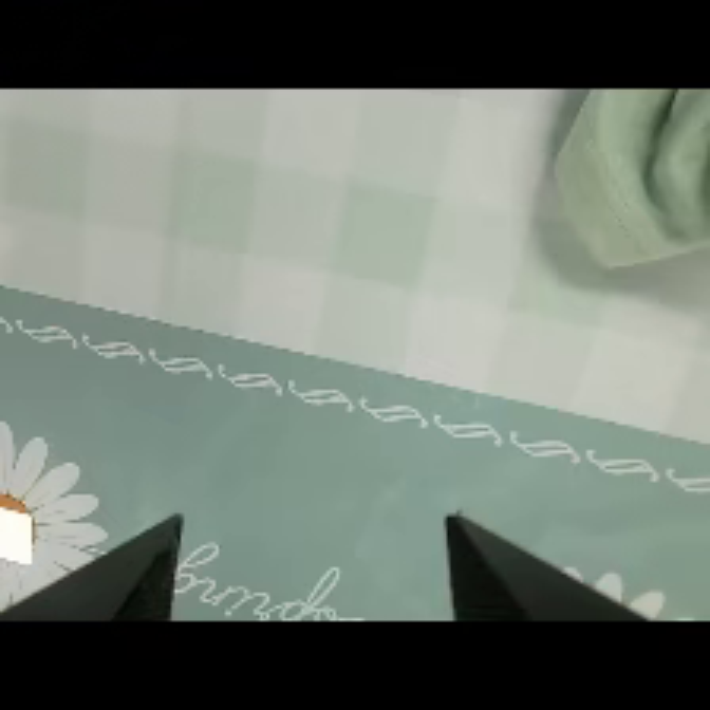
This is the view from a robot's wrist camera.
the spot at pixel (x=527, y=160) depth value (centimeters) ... 30.0
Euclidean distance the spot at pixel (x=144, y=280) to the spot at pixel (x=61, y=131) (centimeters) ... 7.6
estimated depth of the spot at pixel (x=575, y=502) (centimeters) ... 34.1
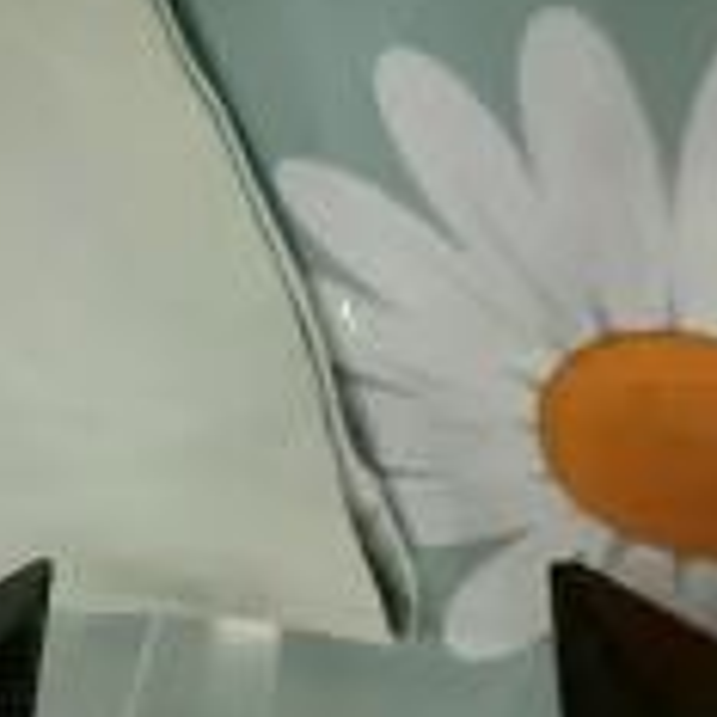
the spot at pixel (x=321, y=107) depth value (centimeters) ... 17.0
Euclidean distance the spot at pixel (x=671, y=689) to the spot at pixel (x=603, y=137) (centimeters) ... 6.1
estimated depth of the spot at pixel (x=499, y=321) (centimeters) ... 18.1
